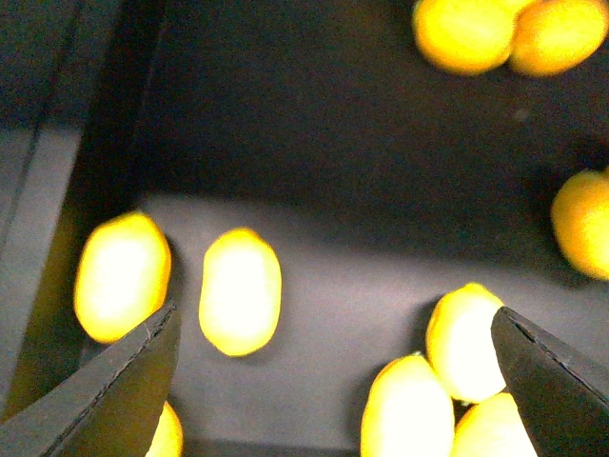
Query: What's the depth to the yellow oval lemon at (240, 305) (cm)? A rough figure will do.
Result: ~24 cm
Query: Please say if the yellow oval lemon at (240, 305) is on the left or right of the tool.
Result: left
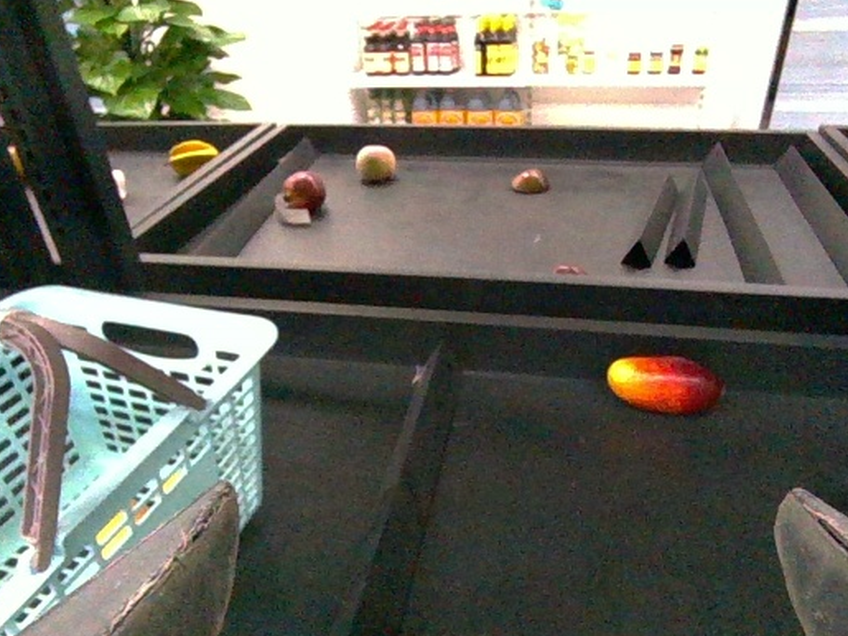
Query: What's the depth to the basket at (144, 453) (cm)? A rough figure will do.
Result: ~43 cm
Query: Please say if the basket is on the left or right of the tool.
Result: left
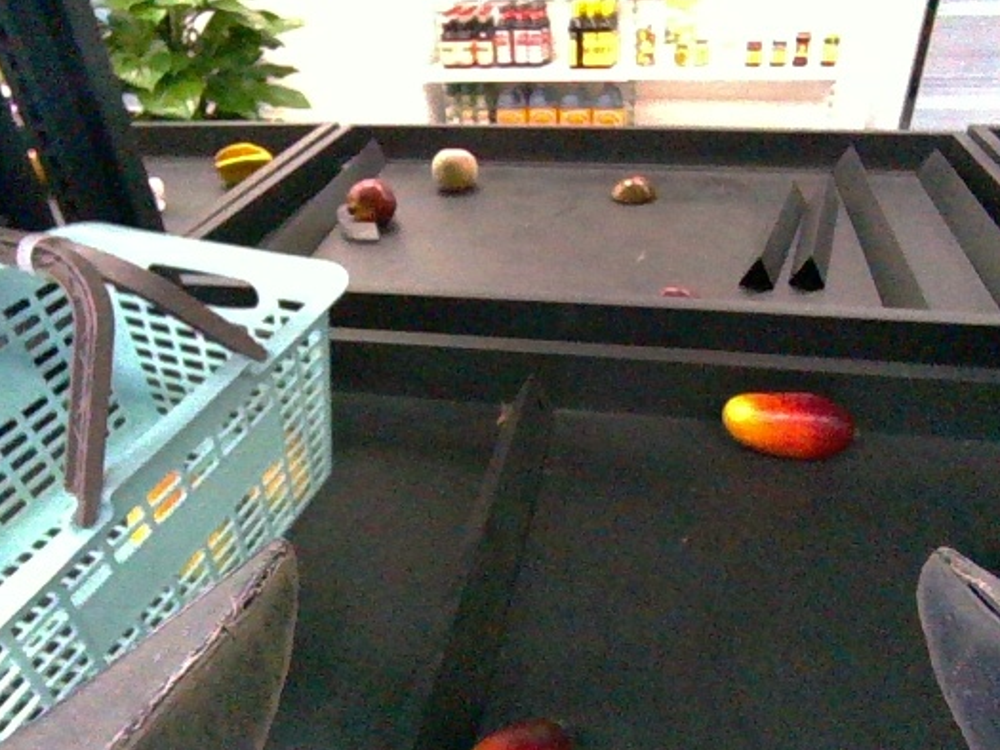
Query: What's the depth to the basket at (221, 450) (cm)? A rough figure will do.
Result: ~45 cm
Query: Please say if the basket is on the left or right of the tool.
Result: left
